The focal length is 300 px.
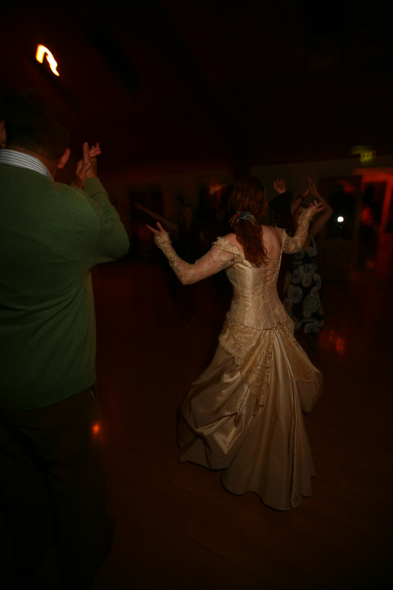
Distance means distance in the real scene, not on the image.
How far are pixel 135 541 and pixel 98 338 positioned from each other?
284cm

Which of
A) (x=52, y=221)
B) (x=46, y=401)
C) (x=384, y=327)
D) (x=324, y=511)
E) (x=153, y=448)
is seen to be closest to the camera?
(x=52, y=221)

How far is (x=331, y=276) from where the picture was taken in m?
7.68

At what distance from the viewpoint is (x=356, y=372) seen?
3.05 metres

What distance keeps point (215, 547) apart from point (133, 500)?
1.68 feet

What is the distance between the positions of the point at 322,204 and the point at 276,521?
6.18 feet

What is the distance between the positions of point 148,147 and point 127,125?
0.97 m

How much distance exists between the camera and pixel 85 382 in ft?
3.56

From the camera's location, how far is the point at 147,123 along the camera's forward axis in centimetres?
670

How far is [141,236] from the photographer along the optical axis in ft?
35.0

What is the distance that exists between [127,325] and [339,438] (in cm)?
317

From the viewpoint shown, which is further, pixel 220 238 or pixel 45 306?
pixel 220 238

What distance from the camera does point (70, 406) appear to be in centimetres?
105

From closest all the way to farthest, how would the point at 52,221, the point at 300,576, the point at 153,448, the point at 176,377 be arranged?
1. the point at 52,221
2. the point at 300,576
3. the point at 153,448
4. the point at 176,377

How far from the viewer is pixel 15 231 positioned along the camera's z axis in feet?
2.65

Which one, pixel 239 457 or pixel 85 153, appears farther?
pixel 239 457

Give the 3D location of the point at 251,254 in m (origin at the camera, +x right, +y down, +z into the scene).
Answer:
(0.28, -0.20, 1.53)

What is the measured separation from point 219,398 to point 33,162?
1391mm

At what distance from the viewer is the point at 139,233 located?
10.7 meters

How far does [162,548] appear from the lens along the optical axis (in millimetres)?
1448

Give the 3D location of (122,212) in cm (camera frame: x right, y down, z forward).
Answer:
(-258, -285, 1052)

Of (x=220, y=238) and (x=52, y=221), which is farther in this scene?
(x=220, y=238)

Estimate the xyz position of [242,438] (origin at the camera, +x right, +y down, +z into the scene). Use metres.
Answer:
(0.25, 0.78, 1.64)
